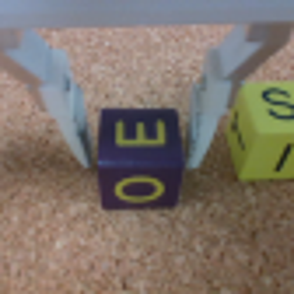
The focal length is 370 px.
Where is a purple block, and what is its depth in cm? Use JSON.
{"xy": [141, 162], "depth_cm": 14.8}
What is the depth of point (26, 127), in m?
0.201
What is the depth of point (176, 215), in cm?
16.9
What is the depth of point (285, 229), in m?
0.167
